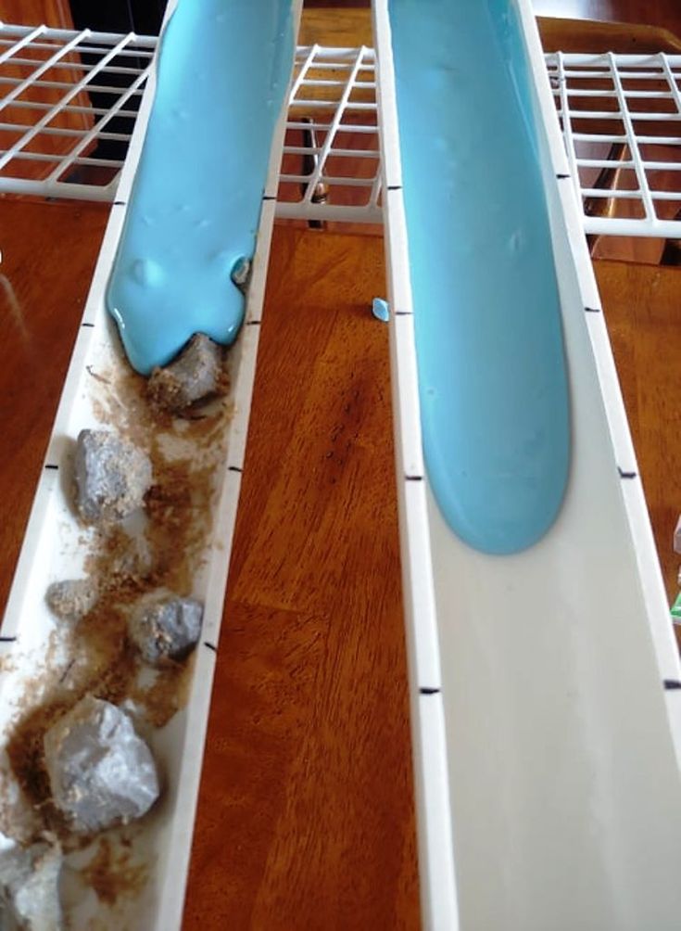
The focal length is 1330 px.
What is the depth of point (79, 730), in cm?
42.0
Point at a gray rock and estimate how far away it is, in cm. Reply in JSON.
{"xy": [98, 767], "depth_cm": 41.3}
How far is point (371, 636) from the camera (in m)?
0.531
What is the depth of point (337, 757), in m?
0.494
